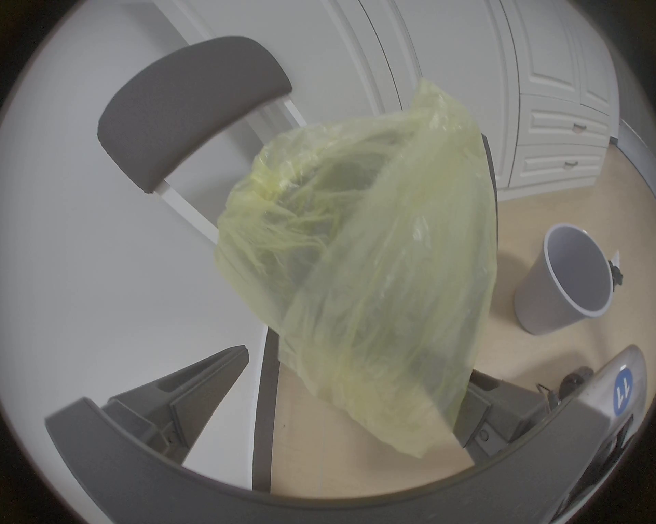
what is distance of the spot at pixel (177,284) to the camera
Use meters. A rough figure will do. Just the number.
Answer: 0.37
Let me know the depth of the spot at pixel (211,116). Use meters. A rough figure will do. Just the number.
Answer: 0.21
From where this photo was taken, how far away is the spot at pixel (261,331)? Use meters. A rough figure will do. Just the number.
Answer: 0.59
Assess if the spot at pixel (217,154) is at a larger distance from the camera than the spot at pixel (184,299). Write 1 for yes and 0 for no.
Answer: 1
